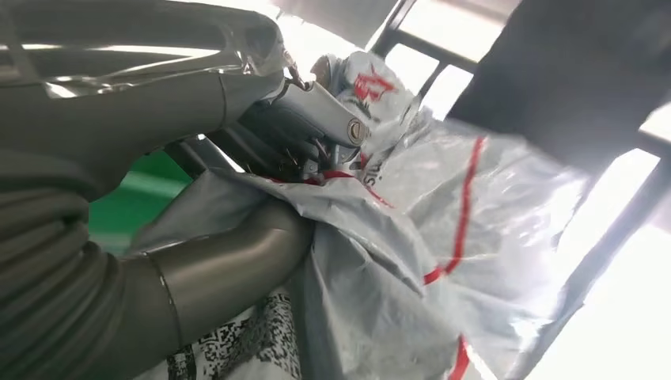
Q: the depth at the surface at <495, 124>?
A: roughly 303 millimeters
